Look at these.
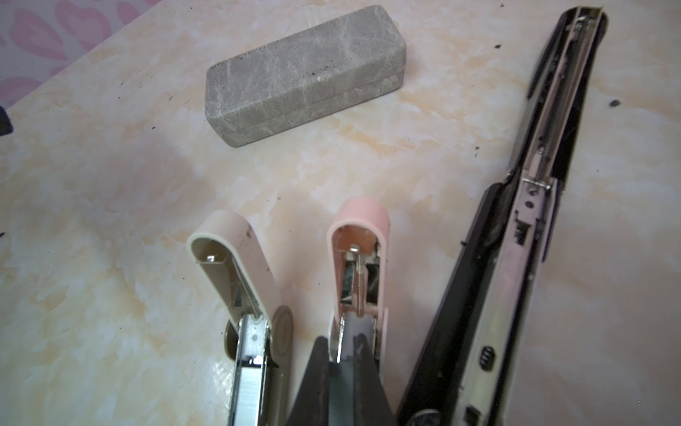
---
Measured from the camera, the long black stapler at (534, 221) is 11.2 cm away.
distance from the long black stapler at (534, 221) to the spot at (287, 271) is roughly 13.6 cm
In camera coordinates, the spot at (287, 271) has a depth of 15.4 cm.
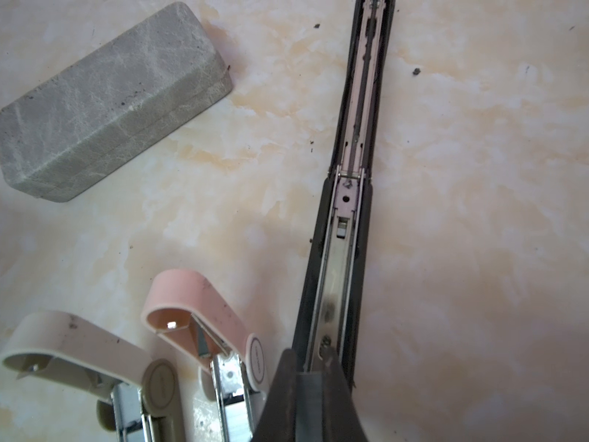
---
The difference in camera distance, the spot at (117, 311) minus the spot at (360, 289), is 2.9 cm.
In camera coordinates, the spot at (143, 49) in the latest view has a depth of 17.9 cm.
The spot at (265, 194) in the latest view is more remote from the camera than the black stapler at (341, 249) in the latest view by 4.6 cm.
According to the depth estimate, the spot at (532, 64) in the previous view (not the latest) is 18.7 cm from the camera.
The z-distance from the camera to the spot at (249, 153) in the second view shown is 18.4 cm.
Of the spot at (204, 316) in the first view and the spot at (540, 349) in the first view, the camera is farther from the spot at (204, 316) in the first view.
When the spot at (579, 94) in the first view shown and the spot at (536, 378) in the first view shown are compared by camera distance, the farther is the spot at (579, 94) in the first view shown.
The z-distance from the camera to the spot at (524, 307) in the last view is 13.0 cm.
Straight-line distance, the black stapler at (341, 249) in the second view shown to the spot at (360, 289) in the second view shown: 2.9 cm.
